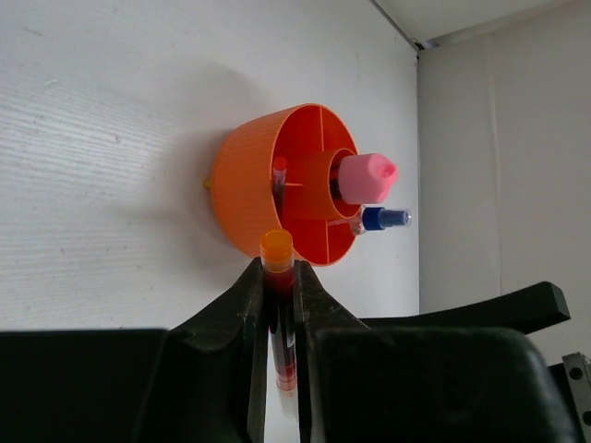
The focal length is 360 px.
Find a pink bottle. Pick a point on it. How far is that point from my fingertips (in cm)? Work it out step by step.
Where the fingertips would meet: at (283, 266), depth ≈ 14.9 cm
Pink bottle: at (366, 175), depth ≈ 28.6 cm
Forward = object depth − fingertip depth = 28.6 − 14.9 = 13.7 cm
Right of the fingertips ≈ 6.0 cm
Down from the fingertips ≈ -5.7 cm
Distance = √(forward² + right² + down²) = √(13.7² + 6.0² + (-5.7)²) = 16.0 cm
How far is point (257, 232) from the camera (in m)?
0.302
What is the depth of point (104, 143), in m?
0.271
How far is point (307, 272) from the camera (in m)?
0.124
